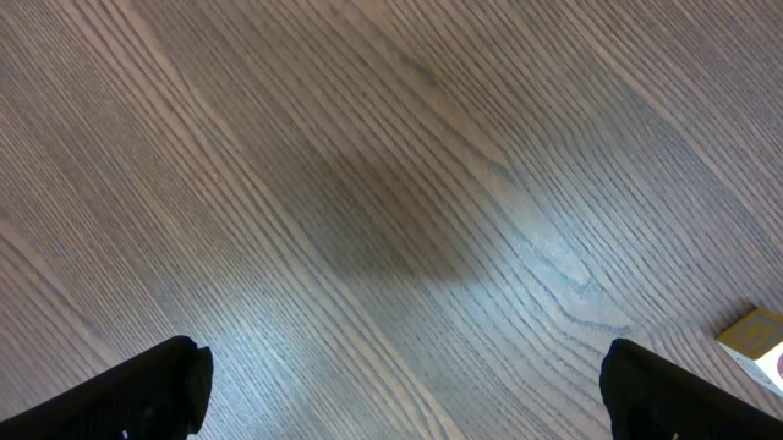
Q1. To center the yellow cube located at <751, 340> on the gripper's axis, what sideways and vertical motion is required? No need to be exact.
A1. Right 192 mm; down 77 mm

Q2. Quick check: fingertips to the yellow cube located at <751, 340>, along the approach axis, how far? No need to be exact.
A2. 90 mm

